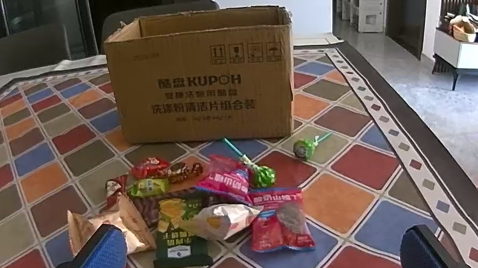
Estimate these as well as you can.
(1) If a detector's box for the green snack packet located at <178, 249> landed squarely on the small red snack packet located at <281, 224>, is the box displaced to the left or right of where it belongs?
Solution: right
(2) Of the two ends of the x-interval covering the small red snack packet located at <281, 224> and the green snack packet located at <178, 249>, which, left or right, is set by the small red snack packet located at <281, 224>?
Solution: right
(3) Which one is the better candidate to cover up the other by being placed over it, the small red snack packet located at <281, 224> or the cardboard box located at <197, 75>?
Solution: the cardboard box
